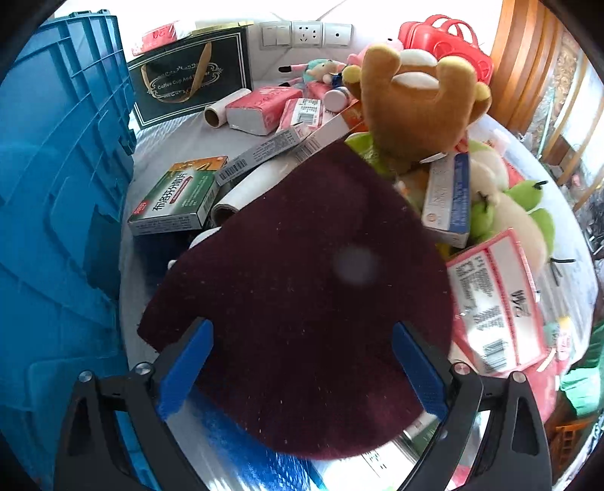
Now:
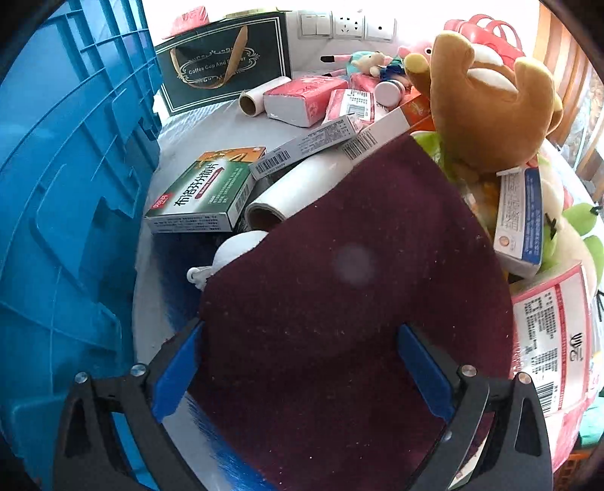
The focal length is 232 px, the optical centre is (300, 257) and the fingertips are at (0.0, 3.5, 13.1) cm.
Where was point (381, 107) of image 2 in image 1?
[329, 113]
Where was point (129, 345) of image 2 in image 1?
[117, 326]
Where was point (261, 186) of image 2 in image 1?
[224, 190]
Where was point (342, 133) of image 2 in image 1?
[289, 141]
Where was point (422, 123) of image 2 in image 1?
[360, 125]
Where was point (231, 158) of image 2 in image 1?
[198, 167]
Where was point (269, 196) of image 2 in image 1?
[229, 198]
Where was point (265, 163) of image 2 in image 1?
[227, 171]
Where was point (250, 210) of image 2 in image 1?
[215, 210]
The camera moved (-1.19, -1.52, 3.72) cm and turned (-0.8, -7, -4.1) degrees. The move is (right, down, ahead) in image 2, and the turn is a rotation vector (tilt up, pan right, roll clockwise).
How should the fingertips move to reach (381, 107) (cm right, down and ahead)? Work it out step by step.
Match in image 1: (329, 113)
Lens distortion: too large to triangulate
Estimated depth: about 22.9 cm
Right of the camera: about 10.0 cm
Down from the camera: about -18.3 cm
Offset = (right, down, depth) - fingertips = (10.0, -18.3, 22.9) - (0.0, 3.5, 13.1) = (10.0, -21.8, 9.8) cm
If I closed now, would that point be between the fingertips? no
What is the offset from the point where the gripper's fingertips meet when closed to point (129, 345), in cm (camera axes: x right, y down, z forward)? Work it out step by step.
Match in image 1: (117, 326)
Lens distortion: too large to triangulate
Estimated depth: about 15.2 cm
Right of the camera: about -15.1 cm
Down from the camera: about 7.8 cm
Offset = (right, down, depth) - fingertips = (-15.1, 7.8, 15.2) - (0.0, 3.5, 13.1) = (-15.1, 4.3, 2.1) cm
If I closed now, would that point be between the fingertips? no
